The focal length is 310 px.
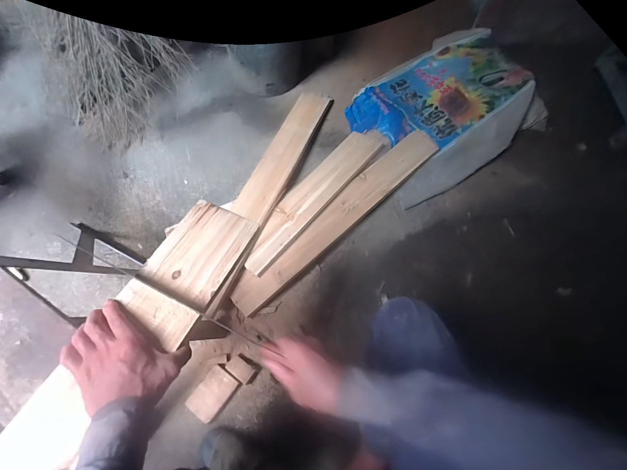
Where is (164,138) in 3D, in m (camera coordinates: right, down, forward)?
(-0.560, -0.364, 1.152)

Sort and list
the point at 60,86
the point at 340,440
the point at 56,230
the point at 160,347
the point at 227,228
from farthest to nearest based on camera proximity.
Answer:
the point at 60,86 → the point at 56,230 → the point at 340,440 → the point at 227,228 → the point at 160,347

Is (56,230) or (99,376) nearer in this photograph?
(99,376)

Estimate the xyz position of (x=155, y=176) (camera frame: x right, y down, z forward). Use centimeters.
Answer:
(-56.8, -21.0, 109.6)

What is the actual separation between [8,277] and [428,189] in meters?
1.108

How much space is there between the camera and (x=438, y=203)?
3.520ft

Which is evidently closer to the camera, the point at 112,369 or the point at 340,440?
the point at 112,369

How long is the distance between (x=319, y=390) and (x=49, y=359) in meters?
0.382

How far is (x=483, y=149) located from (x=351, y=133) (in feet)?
1.533

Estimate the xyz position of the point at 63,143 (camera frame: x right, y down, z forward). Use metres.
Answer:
(-0.933, -0.342, 1.140)

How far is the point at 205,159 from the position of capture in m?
1.111

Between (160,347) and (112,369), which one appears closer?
(112,369)

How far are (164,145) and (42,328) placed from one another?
2.793 feet

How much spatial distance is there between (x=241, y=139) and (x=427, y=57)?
877mm

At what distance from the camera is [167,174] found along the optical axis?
109.7 centimetres

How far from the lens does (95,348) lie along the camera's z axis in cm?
39.9

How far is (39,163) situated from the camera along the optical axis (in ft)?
3.649

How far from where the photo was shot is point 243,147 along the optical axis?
113.1 cm

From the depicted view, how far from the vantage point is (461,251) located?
0.984 m

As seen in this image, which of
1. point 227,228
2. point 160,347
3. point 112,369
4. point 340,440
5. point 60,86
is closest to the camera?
point 112,369

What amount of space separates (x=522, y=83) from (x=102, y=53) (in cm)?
153.6

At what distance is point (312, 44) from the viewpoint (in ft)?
4.002

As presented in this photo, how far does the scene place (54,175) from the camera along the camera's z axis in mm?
1095
